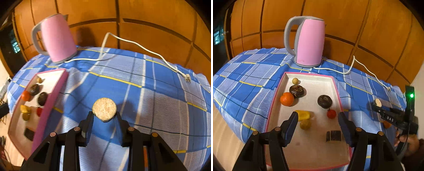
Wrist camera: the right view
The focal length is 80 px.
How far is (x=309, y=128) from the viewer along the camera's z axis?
0.188 meters

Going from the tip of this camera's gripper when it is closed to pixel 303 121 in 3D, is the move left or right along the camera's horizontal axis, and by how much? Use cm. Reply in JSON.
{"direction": "left", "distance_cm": 3.4}

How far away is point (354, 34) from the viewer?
0.363 m

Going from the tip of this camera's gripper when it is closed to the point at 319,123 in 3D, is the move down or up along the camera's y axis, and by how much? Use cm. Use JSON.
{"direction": "down", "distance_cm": 5.0}

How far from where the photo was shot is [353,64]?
507 millimetres

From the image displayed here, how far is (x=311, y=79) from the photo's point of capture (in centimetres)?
31.0

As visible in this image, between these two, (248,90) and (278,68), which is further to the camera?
(278,68)

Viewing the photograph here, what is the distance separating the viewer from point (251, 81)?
261mm

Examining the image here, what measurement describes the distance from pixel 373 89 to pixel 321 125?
0.373m

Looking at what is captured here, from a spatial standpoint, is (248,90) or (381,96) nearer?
(248,90)

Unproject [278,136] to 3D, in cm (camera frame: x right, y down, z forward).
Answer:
(-3.8, 4.4, 6.4)

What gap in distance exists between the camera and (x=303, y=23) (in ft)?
0.764

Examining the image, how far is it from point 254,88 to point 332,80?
0.300m

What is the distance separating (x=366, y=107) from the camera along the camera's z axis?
0.928 ft

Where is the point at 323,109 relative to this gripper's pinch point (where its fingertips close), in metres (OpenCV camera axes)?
(0.018, 0.018, 0.104)

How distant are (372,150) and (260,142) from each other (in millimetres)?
113

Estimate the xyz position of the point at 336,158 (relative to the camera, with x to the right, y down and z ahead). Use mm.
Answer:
(45, 160, 142)

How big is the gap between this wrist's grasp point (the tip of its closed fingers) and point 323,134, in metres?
0.092

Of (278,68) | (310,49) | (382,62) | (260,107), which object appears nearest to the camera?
(260,107)

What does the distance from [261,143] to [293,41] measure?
609mm

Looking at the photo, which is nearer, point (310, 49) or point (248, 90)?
point (248, 90)

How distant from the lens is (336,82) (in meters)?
0.320

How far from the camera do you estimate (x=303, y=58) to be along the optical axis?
0.341 m

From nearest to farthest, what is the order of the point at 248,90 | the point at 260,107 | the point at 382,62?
the point at 260,107
the point at 248,90
the point at 382,62

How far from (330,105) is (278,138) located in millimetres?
185

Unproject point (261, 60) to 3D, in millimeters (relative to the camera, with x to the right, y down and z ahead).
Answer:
(-336, -185, 372)

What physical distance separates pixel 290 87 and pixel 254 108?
135 millimetres
